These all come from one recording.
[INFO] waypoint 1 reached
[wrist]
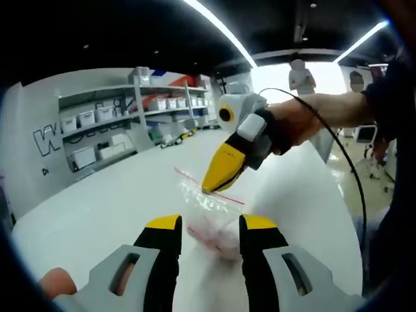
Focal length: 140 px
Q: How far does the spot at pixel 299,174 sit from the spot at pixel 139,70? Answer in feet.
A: About 9.6 feet
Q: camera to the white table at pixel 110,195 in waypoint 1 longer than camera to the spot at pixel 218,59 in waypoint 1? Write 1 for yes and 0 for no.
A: 0
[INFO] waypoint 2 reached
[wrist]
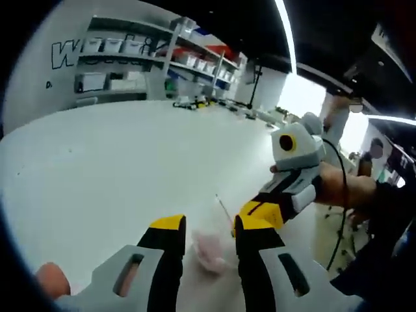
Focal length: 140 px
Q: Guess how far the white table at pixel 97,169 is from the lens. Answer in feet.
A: About 0.8 feet
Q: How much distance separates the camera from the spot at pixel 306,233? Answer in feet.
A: About 0.7 feet
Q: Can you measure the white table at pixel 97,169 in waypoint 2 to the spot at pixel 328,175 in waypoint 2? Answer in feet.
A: About 1.4 feet
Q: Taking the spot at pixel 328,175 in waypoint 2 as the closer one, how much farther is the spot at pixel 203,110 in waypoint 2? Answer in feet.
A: About 2.9 feet
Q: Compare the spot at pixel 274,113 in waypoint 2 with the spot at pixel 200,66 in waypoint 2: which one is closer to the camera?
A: The spot at pixel 200,66 in waypoint 2
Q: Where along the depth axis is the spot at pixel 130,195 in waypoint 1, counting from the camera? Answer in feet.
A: About 1.1 feet
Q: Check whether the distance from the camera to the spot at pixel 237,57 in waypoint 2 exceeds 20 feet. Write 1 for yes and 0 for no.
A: 0
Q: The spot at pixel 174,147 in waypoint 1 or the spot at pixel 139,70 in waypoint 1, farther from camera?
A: The spot at pixel 139,70 in waypoint 1
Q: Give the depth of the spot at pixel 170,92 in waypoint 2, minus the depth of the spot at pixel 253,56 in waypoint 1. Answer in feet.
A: -4.6 feet
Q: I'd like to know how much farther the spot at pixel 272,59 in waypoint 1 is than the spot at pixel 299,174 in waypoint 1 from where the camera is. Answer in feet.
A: About 11.4 feet
